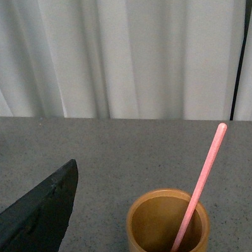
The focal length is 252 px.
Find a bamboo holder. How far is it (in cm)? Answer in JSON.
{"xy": [168, 224], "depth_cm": 30.0}
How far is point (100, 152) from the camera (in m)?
0.550
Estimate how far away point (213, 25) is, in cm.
52.5
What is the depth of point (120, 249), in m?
0.351
